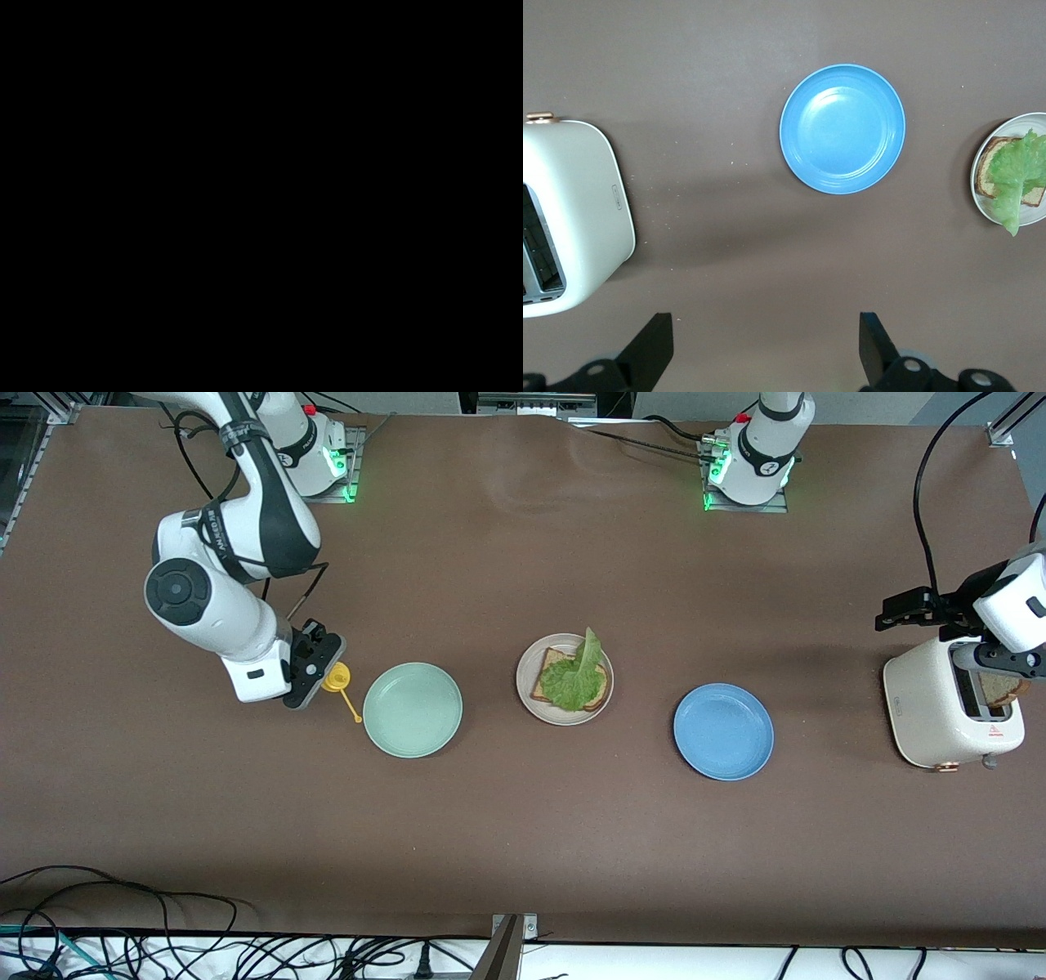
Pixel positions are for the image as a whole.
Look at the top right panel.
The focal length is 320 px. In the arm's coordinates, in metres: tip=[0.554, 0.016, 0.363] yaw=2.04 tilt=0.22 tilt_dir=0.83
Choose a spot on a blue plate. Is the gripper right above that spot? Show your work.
Blue plate: at (842, 129)
Going straight down, the gripper lands at: (762, 173)
Error right in the image ≈ 0.129 m
Error up in the image ≈ 0.067 m
Image right, in the arm's axes = (cos(yaw), sin(yaw)) = (cos(2.04), sin(2.04)) = (-0.452, 0.892)
Image up, in the arm's axes = (-sin(yaw), cos(yaw)) = (-0.892, -0.452)
Move = error right × image right + error up × image up = 0.129 × (-0.452, 0.892) + 0.067 × (-0.892, -0.452) = (-0.118, 0.085) m
Goal = tip + move = (0.554, 0.016) + (-0.118, 0.085) = (0.436, 0.101) m
Length of the move = √((-0.118)² + 0.085²) = 0.145 m
Lined up (within 0.02 m)? 0.145 ≥ 0.02, so no
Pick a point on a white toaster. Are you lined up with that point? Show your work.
White toaster: at (581, 205)
Going straight down, the gripper lands at: (762, 173)
Error right in the image ≈ -0.216 m
Error up in the image ≈ -0.001 m
Image right, in the arm's axes = (cos(yaw), sin(yaw)) = (cos(2.04), sin(2.04)) = (-0.452, 0.892)
Image up, in the arm's axes = (-sin(yaw), cos(yaw)) = (-0.892, -0.452)
Move = error right × image right + error up × image up = -0.216 × (-0.452, 0.892) + (-0.001) × (-0.892, -0.452) = (0.099, -0.192) m
Goal = tip + move = (0.554, 0.016) + (0.099, -0.192) = (0.653, -0.176) m
Length of the move = √(0.099² + (-0.192)²) = 0.216 m
Lined up (within 0.02 m)? 0.216 ≥ 0.02, so no
